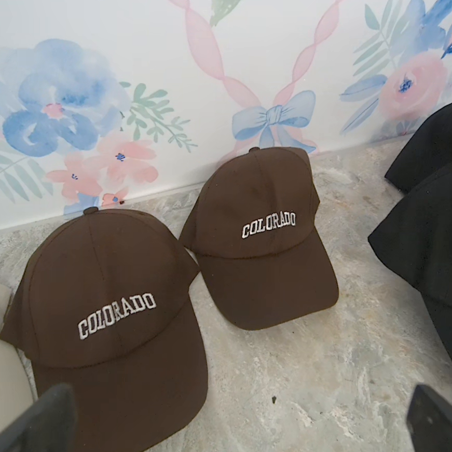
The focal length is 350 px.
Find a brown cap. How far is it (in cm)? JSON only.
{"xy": [251, 237], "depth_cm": 42.2}
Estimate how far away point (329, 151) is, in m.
0.645
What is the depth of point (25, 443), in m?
0.074
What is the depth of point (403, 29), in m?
0.538
